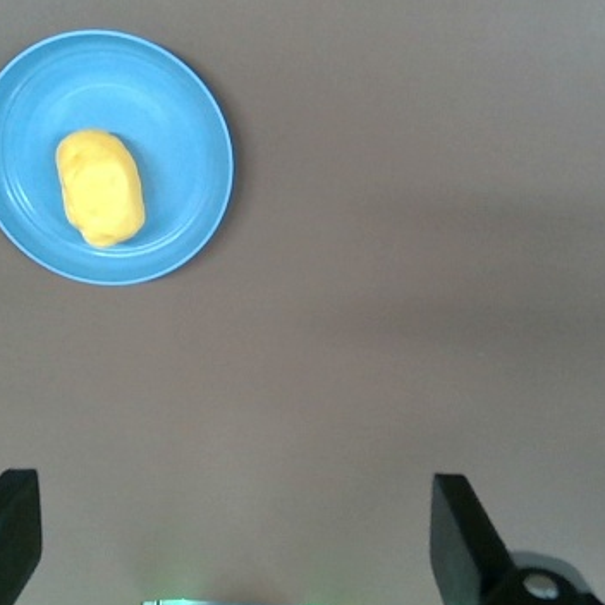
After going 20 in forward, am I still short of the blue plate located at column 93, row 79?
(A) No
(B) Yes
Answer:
(A) No
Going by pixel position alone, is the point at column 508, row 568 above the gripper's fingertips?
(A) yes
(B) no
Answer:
(B) no
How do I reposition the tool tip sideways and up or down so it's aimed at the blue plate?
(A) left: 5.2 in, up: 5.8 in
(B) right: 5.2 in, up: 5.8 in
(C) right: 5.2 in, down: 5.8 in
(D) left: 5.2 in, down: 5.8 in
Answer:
(A) left: 5.2 in, up: 5.8 in
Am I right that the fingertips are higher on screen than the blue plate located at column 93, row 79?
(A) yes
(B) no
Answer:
(B) no
